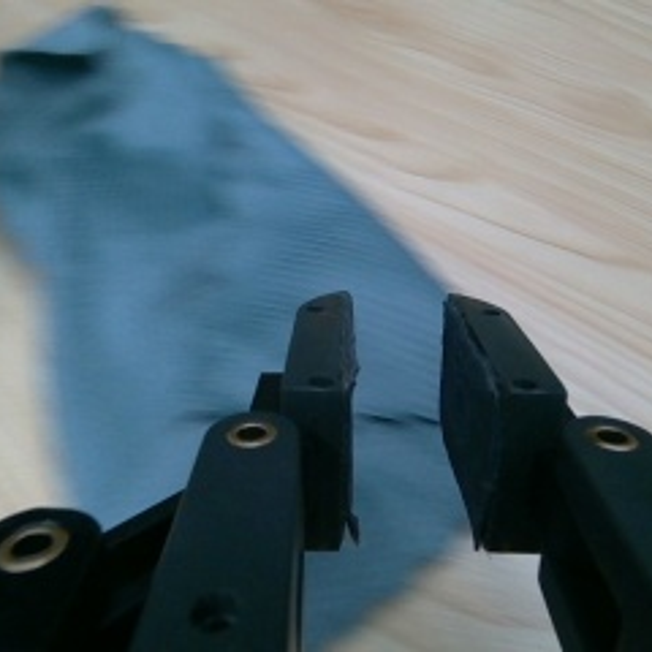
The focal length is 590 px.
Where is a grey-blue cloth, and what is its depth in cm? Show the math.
Pixel: (180, 224)
Edges: (65, 472), (334, 182)
Size in pixels = √((334 - 65)² + (472 - 182)²) = 396 px
Actual size ≈ 12.4 cm
Distance from the camera = focal length × actual size / size in pixels = 590 × 12.4 / 396 = 18.5 cm
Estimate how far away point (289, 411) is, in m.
0.074
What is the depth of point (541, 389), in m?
0.070
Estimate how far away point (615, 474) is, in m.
0.062
